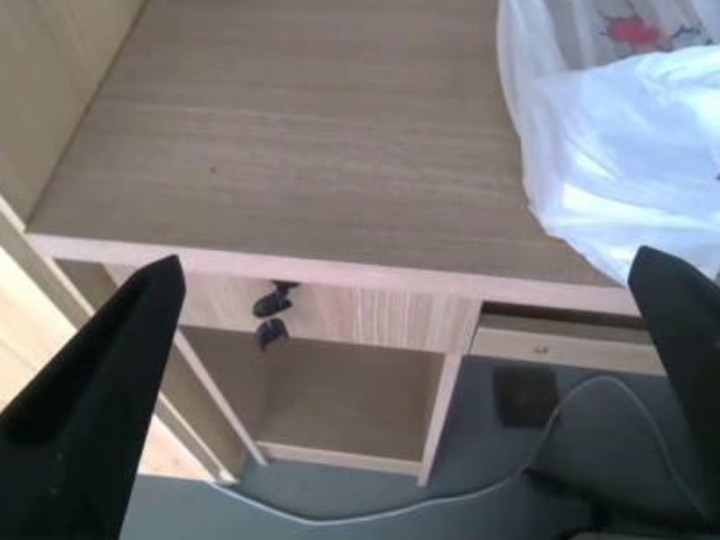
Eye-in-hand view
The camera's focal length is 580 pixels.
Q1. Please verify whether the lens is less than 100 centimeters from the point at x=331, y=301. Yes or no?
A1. yes

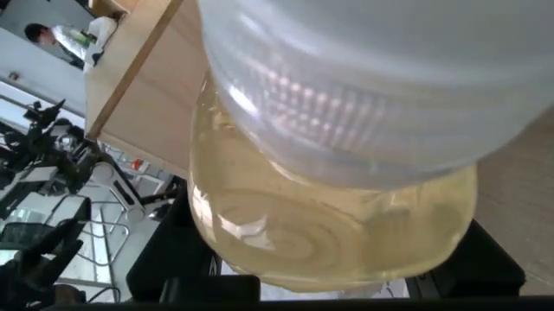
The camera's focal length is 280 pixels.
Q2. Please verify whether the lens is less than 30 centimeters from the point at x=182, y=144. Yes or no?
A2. no

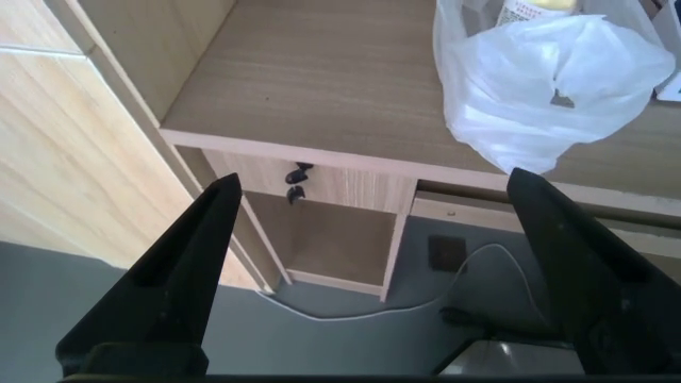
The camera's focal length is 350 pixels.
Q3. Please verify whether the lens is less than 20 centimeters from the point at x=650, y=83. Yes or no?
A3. no

